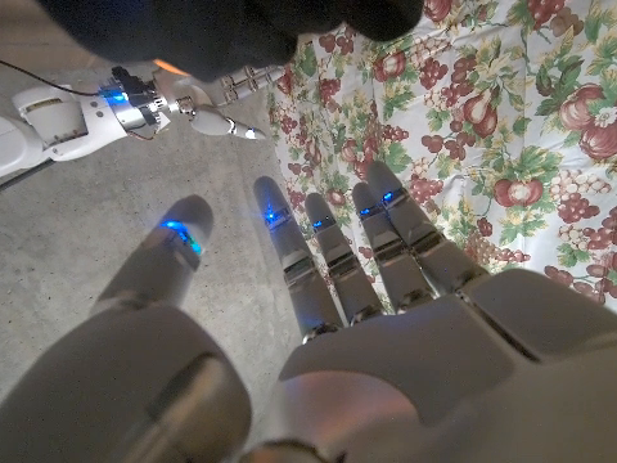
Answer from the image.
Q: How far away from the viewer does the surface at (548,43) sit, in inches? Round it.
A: ~19 in.
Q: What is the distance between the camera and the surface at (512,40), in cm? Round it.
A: ~53 cm.
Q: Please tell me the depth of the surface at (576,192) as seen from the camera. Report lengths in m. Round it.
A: ~0.52 m.
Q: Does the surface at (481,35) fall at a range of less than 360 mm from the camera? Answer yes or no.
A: No.
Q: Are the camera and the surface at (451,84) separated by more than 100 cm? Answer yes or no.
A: No.
